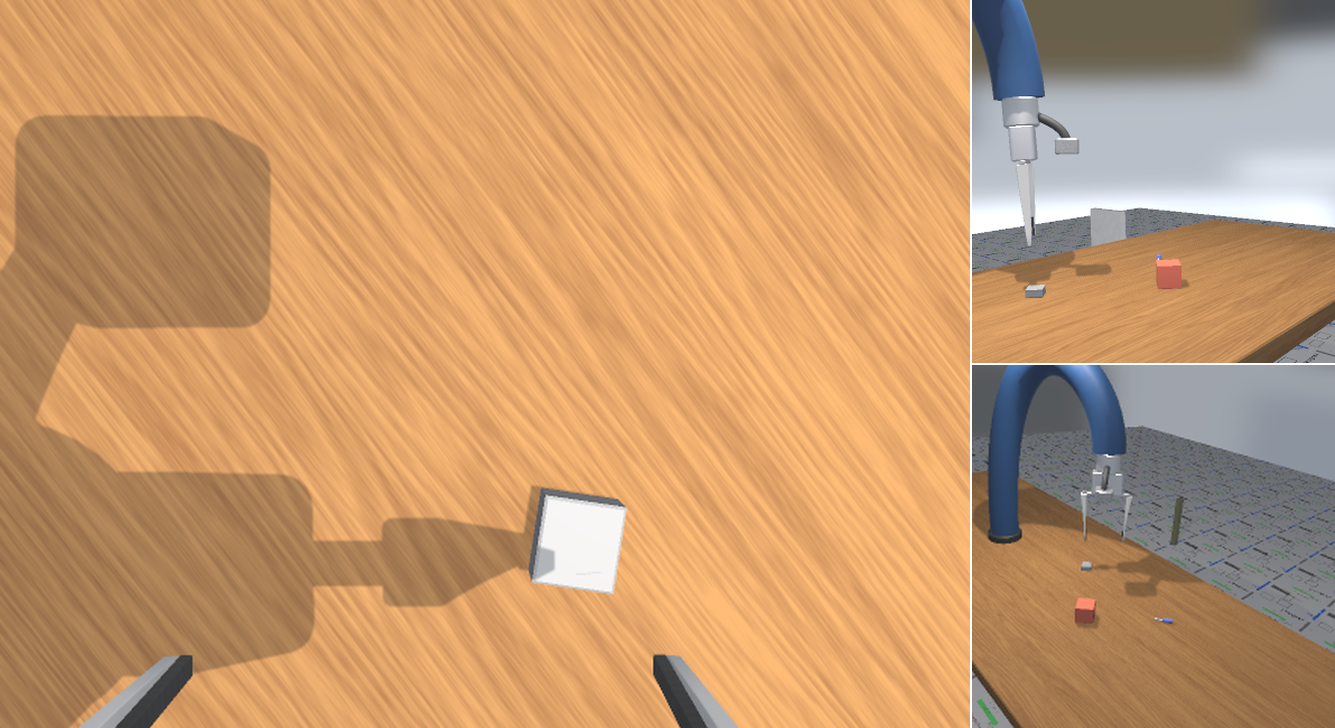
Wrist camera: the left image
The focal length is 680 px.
What is the true 3D distance from the point at (839, 500) to the point at (98, 458)? 22.4 centimeters
What is the true 3D distance from the point at (215, 500) to the block located at (576, 540)? 10.8 centimeters
What is the true 3D distance from the point at (877, 475) to the point at (480, 338)? 12.8 centimeters
What is the true 3D distance from the point at (99, 156) to the point at (888, 401)? 24.9 centimeters
